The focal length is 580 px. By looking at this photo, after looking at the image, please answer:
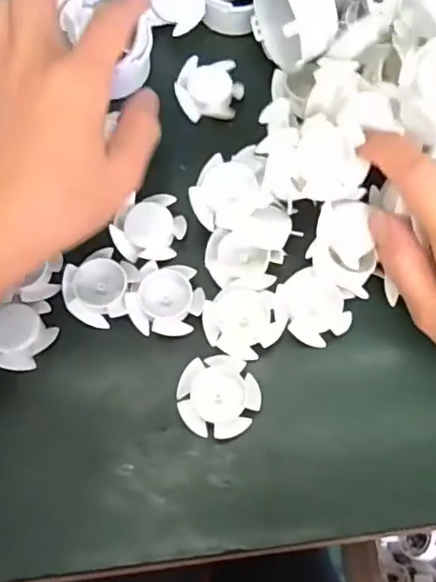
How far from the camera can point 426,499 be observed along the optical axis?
0.29 meters

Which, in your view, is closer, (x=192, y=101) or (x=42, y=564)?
(x=42, y=564)

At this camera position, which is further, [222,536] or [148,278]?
[148,278]

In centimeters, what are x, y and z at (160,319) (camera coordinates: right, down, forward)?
(-3.0, 1.5, 30.4)

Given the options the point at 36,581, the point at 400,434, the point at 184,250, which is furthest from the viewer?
the point at 184,250

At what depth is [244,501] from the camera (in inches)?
11.30

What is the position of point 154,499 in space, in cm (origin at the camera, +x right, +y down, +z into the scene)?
(-3.1, 10.3, 28.5)

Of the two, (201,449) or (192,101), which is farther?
(192,101)

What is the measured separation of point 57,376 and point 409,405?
0.612 feet

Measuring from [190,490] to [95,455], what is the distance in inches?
2.05

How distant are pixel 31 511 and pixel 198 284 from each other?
0.472 feet

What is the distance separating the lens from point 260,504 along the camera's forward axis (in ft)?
0.94

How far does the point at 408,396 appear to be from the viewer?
0.30 meters

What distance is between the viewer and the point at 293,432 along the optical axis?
0.30 metres

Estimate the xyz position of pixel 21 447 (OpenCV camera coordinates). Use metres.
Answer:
(-0.102, 0.081, 0.301)

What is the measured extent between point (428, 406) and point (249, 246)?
4.96 inches

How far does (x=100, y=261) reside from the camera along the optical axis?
317 mm

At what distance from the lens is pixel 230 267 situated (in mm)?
318

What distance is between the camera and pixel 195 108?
0.35 meters

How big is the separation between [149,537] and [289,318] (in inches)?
5.10

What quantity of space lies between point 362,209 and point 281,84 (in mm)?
103

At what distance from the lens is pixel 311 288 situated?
30.9 cm

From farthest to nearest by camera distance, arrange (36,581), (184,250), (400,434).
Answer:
(184,250) > (400,434) > (36,581)
